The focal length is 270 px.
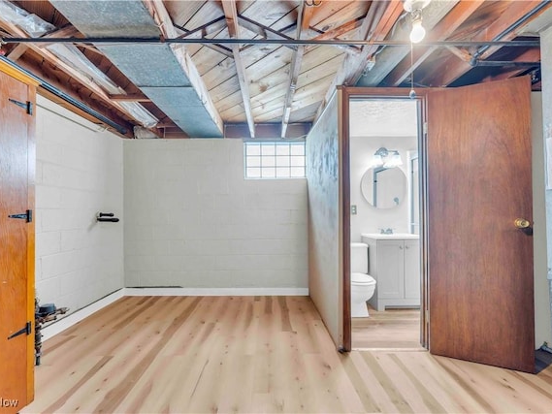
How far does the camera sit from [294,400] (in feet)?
5.39

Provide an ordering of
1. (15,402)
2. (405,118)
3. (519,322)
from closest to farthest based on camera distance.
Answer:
(15,402), (519,322), (405,118)

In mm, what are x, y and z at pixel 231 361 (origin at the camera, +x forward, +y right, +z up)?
(2070, -341, -1172)

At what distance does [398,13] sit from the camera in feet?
4.98

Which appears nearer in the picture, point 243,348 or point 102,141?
point 243,348

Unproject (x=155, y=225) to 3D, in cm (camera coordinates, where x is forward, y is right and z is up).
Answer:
(370, -164, -25)

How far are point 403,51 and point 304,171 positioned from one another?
2.14 m

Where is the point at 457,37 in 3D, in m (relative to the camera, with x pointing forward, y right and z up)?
(1.80, 1.19, 1.12)

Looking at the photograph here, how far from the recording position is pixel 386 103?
2804 millimetres

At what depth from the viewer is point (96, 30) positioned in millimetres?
1520

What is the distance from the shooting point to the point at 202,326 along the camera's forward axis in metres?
2.70

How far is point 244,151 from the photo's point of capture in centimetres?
378

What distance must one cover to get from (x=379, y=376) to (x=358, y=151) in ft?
9.28

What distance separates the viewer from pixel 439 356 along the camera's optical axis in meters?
2.14

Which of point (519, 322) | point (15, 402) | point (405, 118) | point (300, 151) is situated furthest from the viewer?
point (300, 151)

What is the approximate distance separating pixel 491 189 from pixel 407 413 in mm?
1611

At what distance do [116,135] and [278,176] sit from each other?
2.23m

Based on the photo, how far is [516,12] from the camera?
1528 mm

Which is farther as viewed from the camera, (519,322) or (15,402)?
(519,322)

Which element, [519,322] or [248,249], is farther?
[248,249]

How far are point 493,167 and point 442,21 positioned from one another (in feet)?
3.50

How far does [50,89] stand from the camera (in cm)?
210

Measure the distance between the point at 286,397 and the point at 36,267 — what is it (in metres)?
2.39
